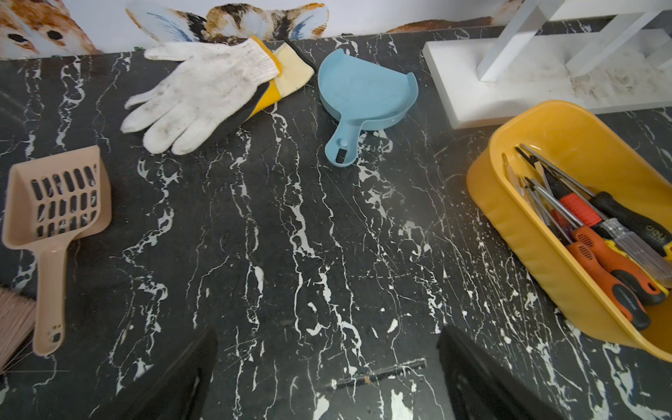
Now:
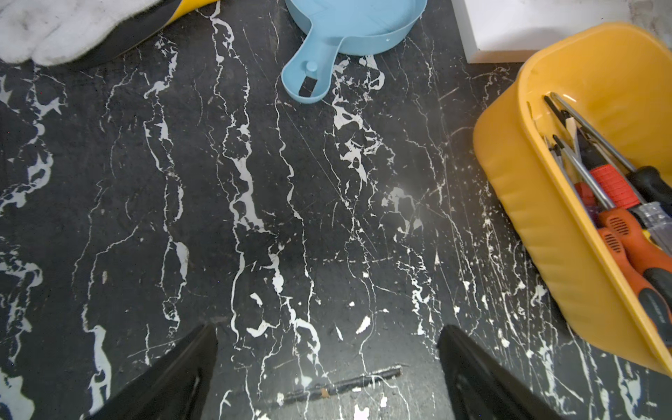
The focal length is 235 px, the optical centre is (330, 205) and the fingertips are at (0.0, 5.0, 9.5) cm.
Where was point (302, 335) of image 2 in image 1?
[347, 334]
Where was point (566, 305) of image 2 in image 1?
[562, 305]
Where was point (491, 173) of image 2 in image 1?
[485, 207]
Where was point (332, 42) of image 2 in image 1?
[355, 124]
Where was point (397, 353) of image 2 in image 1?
[420, 348]
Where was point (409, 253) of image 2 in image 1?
[422, 270]
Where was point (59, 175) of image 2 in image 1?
[177, 223]
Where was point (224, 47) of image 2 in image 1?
[280, 131]
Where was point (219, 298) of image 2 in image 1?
[286, 306]
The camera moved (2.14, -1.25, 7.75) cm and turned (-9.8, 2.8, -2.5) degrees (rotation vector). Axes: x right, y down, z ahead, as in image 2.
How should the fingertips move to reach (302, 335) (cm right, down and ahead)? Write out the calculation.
In image 1: (347, 334)
Lens distortion: small
Without the rotation = (347, 334) rotated by (9.8, -2.8, 2.5) degrees = (330, 286)
Disparity in y = 286 - 335 = -49 px
Pixels from centre = 286 - 205 = 81 px
Depth = (focal length × move down - pixels from centre × move ahead) / disparity = (235 × (-1.25) - 81 × 7.75) / (-49) = (-293.75 - 627.75) / (-49) = -921.5 / (-49) = 18.8 cm
Right of the camera ≈ -2.3 cm
Down from the camera ≈ 9.7 cm
From the fingertips = (right, down, depth) - fingertips = (-2.3, 9.7, 18.8) - (0.0, 5.0, 9.5) = (-2.3, 4.7, 9.3) cm
Between the fingers? no
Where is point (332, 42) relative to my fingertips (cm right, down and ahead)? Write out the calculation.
In image 1: (355, 124)
Lens distortion: small
Without the rotation = (355, 124) rotated by (9.8, -2.8, 2.5) degrees = (350, 77)
Disparity in y = 77 - 42 = 35 px
Pixels from centre = 77 - 205 = -128 px
Depth = (focal length × move down - pixels from centre × move ahead) / disparity = (235 × (-1.25) - (-128) × 7.75) / 35 = (-293.75 - (-992)) / 35 = 698.25 / 35 = 19.9 cm
Right of the camera ≈ 0.2 cm
Down from the camera ≈ -12.9 cm
From the fingertips = (right, down, depth) - fingertips = (0.2, -12.9, 19.9) - (0.0, 5.0, 9.5) = (0.2, -17.9, 10.4) cm
Between the fingers? no
